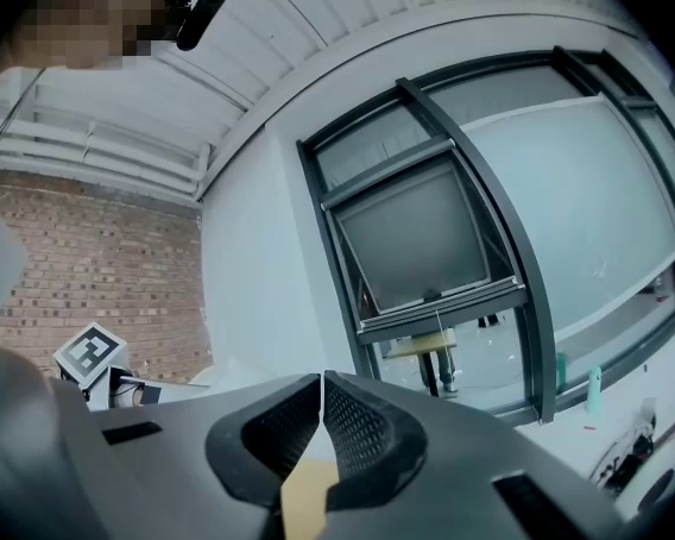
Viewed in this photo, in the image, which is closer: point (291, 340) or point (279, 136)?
point (291, 340)

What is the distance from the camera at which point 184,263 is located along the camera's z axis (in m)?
1.277

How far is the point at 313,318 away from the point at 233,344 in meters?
0.741

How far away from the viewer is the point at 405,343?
1560 mm

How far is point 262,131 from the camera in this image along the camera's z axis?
1191 mm

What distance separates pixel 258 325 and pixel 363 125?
1687mm

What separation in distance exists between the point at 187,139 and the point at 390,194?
1868 mm

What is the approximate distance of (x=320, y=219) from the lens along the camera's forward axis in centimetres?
110.0

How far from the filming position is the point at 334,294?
3.150 ft

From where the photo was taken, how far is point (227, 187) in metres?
1.334

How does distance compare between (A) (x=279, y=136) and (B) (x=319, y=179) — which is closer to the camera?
(A) (x=279, y=136)

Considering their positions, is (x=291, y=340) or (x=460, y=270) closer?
(x=291, y=340)

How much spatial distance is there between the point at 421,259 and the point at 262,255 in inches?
37.41

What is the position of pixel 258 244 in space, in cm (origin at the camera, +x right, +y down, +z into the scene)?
(-46.3, -15.6, 99.7)

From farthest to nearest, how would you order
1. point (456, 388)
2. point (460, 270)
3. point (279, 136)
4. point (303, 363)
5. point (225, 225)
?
point (456, 388)
point (225, 225)
point (279, 136)
point (460, 270)
point (303, 363)

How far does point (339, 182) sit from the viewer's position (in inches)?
53.71

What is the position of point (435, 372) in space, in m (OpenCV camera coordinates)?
(1.008, 1.014, 1.545)

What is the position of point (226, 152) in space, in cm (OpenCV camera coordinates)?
(-95.4, -105.8, 127.6)

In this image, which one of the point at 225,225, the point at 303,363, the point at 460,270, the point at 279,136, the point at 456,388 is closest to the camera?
the point at 303,363

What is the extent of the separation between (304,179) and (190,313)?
1400 mm

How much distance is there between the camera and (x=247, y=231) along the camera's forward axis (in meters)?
1.075

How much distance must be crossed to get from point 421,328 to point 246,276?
3.321 ft

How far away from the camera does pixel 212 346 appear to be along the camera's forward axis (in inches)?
47.89
